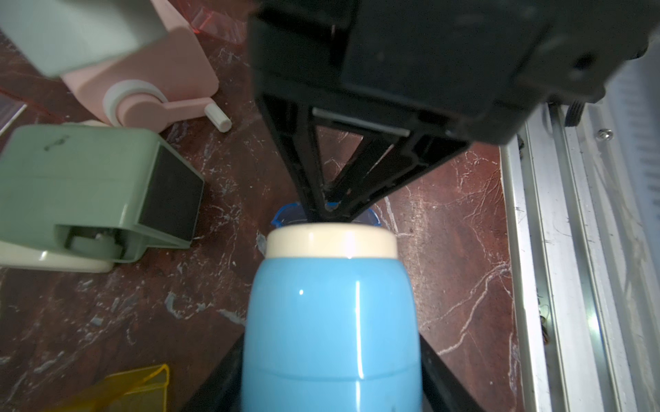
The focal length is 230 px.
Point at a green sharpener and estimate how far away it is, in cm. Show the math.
Position in the image: (101, 191)
Endpoints: (95, 258), (104, 127)
Apparent span = sqrt((104 - 95)^2 + (258 - 127)^2) = 131 px
Physical span: about 6.3 cm
Distance = focal length * physical span / apparent span = 230 * 6.3 / 131 = 11.1 cm
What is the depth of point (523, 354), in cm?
14.2
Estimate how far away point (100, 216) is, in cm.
10.1
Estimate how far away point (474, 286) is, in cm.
15.3
